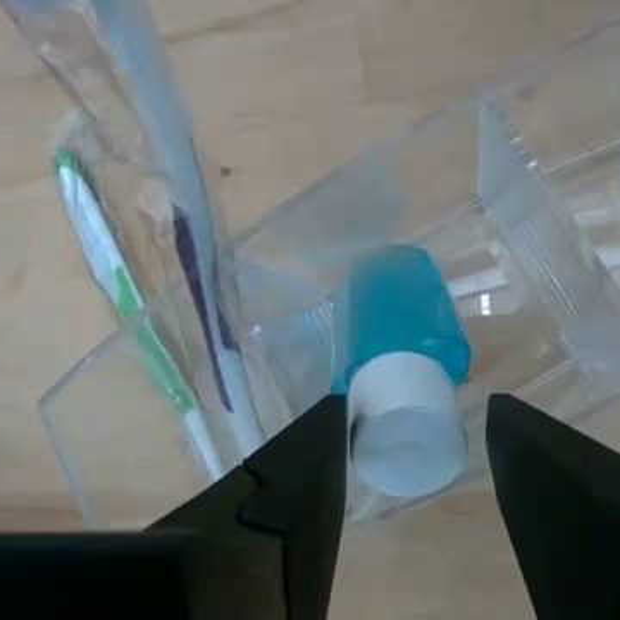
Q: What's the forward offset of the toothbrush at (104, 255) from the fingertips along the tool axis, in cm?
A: 12.6cm.
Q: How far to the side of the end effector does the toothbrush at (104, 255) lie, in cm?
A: Left by 11.7cm.
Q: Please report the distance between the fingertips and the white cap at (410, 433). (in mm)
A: 13mm.
